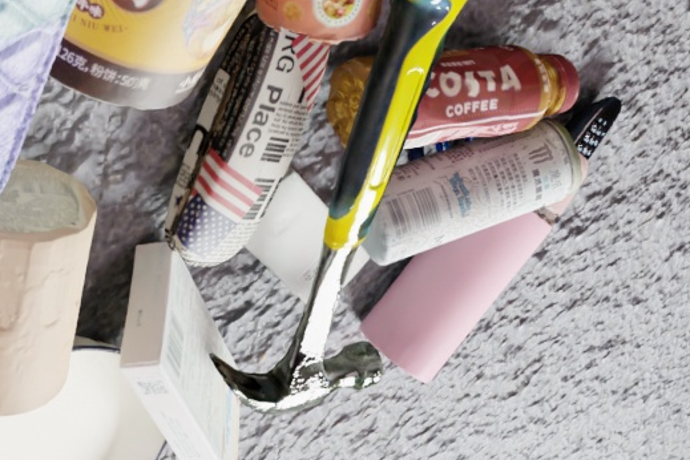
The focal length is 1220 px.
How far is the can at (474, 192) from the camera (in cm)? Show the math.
Edge pixels: (362, 242), (584, 162)
Real size across the line of sight ≈ 15.5 cm
Apparent size = √((584 - 362)² + (242 - 162)²) = 236 px
Depth = focal length · real size / apparent size = 1220 · 15.5 / 236 = 80.1 cm
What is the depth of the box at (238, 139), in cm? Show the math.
Edge pixels: (291, 31), (192, 267)
Real size across the line of sight ≈ 14.5 cm
Apparent size = √((291 - 192)² + (267 - 31)²) = 256 px
Depth = focal length · real size / apparent size = 1220 · 14.5 / 256 = 69.1 cm
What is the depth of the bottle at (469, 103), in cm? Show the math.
Edge pixels: (327, 106), (579, 87)
Real size across the line of sight ≈ 15.7 cm
Apparent size = √((579 - 327)² + (106 - 87)²) = 253 px
Depth = focal length · real size / apparent size = 1220 · 15.7 / 253 = 75.7 cm
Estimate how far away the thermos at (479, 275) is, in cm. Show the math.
Edge pixels: (571, 194), (422, 380)
Real size across the line of sight ≈ 17.2 cm
Apparent size = √((571 - 422)² + (380 - 194)²) = 238 px
Depth = focal length · real size / apparent size = 1220 · 17.2 / 238 = 88.2 cm
